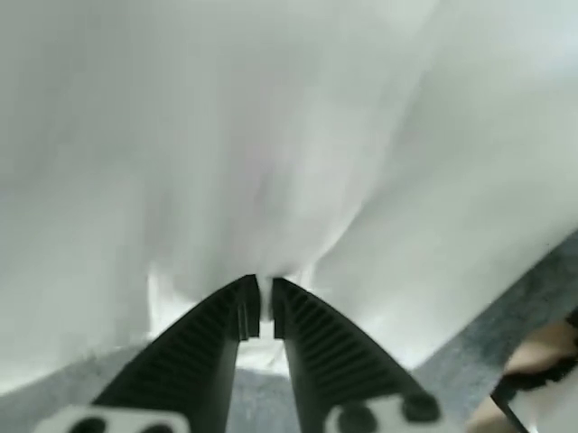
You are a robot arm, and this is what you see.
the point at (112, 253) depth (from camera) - 12.6 cm
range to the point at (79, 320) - 13.6 cm
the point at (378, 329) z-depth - 16.0 cm
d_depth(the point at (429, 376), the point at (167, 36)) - 7.6 cm
